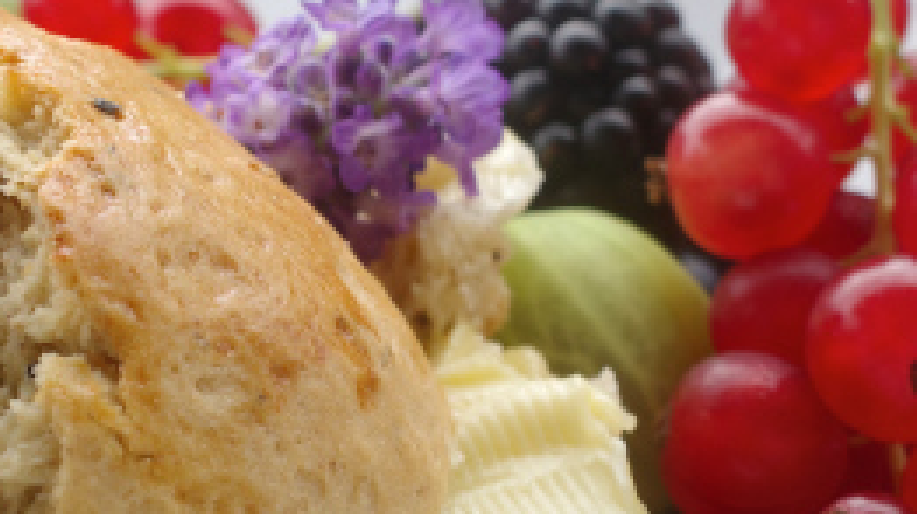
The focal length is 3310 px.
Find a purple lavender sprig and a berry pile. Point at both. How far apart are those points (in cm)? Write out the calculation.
Purple lavender sprig: pixel (365, 106), depth ≈ 21.1 cm
Berry pile: pixel (894, 354), depth ≈ 20.7 cm
Gap across the image ≈ 3.6 cm
Depth gap = 21.1 - 20.7 = 0.4 cm
Distance = √(gap across the image² + depth gap²) = √(3.6² + 0.4²) = 3.6 cm
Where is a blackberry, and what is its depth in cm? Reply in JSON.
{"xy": [596, 89], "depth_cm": 23.8}
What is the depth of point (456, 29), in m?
0.21
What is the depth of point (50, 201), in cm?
18.3
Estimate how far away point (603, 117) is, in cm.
23.6
